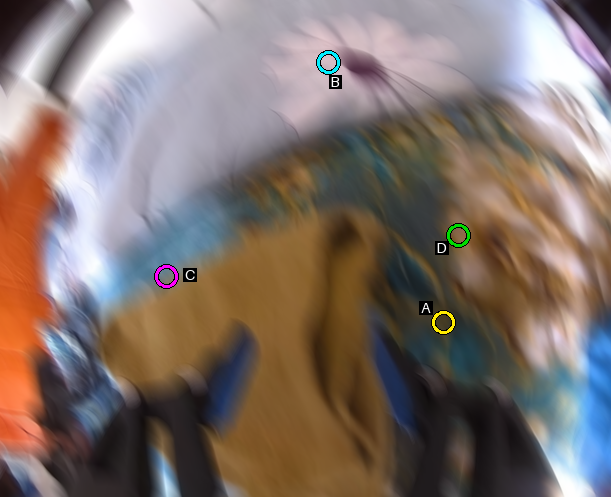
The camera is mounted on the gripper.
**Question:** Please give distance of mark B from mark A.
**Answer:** approximately 21.6 cm

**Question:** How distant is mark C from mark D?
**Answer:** approximately 31.2 cm

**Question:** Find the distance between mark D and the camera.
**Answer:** approximately 13.7 cm

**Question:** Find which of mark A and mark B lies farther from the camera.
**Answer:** mark B

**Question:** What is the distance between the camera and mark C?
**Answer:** approximately 26.8 cm

